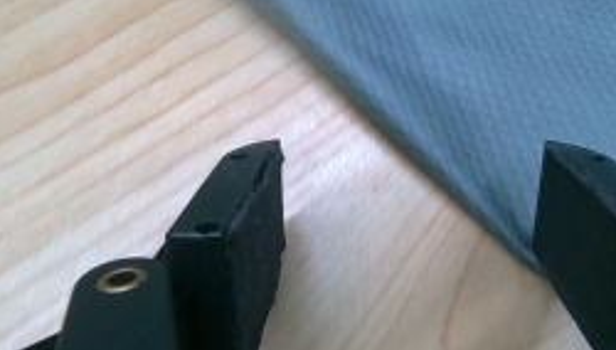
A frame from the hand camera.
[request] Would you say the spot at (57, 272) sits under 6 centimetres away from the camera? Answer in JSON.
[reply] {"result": false}
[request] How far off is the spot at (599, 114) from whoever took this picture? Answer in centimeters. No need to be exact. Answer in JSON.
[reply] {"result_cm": 12}
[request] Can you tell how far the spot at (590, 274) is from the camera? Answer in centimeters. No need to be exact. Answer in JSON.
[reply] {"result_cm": 7}
